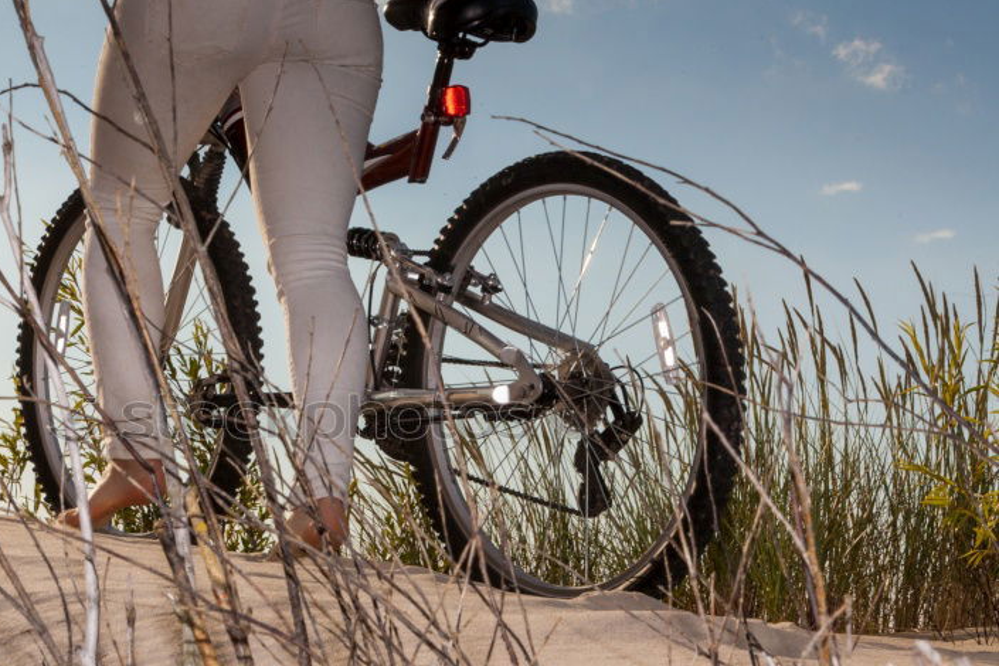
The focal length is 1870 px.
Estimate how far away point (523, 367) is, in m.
2.726
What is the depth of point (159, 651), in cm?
218.3
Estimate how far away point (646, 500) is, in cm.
293.3
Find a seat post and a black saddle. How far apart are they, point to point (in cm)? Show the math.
Seat post: pixel (431, 106), depth ≈ 288.1 cm
Black saddle: pixel (466, 13), depth ≈ 280.8 cm
Gap across the image ≈ 13.6 cm
Depth gap = 288.1 − 280.8 = 7.3 cm
Straight-line distance = √(gap across the image² + depth gap²) = √(13.6² + 7.3²) = 15.4 cm
